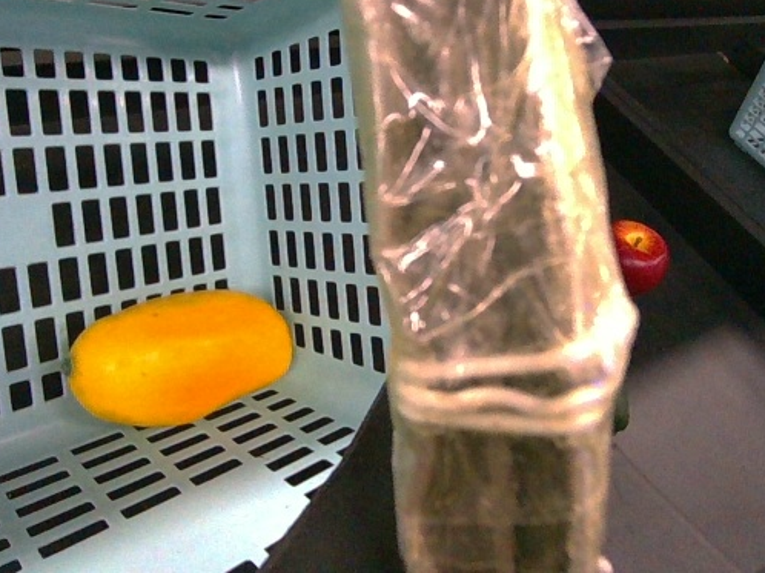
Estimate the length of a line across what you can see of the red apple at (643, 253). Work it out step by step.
True span ≈ 8.2 cm
Opposite edges: (636, 221), (652, 290)
Span in the image = √((652 - 636)² + (290 - 221)²) = 71 px
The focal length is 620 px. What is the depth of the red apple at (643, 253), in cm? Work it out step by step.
Depth = focal length · true span / span in the image = 620 · 8.2 / 71 = 71.6 cm
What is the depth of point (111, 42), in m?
0.30
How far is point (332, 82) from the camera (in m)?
0.31
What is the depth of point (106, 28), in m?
0.29
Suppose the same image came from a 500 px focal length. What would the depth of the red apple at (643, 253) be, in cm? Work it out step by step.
Depth = focal length · true span / span in the image = 500 · 8.2 / 71 = 57.7 cm
